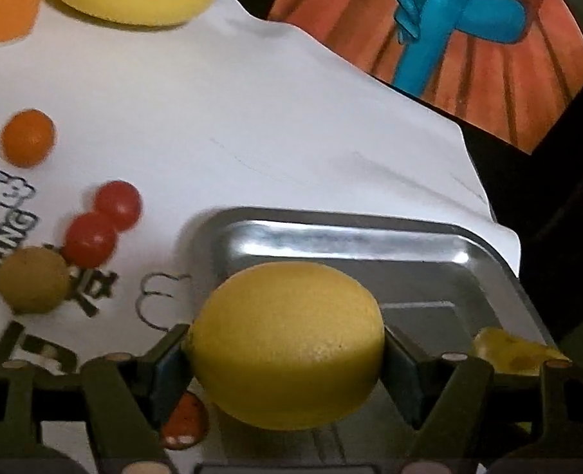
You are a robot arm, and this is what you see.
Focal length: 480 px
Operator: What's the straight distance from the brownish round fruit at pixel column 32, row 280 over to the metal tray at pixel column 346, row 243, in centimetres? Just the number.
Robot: 16.7
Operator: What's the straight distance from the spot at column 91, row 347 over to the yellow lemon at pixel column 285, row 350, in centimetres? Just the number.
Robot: 9.1
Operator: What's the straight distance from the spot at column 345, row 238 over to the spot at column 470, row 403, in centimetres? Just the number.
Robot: 18.8
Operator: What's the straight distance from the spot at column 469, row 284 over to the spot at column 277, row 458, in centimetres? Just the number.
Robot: 17.8
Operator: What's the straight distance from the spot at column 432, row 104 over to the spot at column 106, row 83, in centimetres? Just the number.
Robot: 67.8
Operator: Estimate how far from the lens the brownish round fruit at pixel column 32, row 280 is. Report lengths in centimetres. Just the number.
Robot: 15.9
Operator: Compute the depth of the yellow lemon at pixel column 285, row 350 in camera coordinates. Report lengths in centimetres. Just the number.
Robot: 12.3
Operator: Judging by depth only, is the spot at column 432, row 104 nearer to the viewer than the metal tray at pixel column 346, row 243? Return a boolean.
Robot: false
